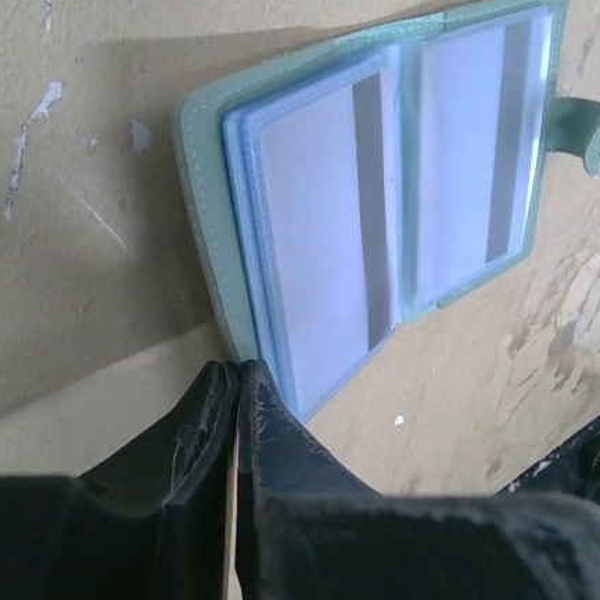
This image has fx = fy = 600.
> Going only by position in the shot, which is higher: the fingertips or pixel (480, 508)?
The fingertips
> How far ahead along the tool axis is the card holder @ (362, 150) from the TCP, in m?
Approx. 0.045 m
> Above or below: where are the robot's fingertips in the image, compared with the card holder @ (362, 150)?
Below
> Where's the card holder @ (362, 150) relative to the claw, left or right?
Right
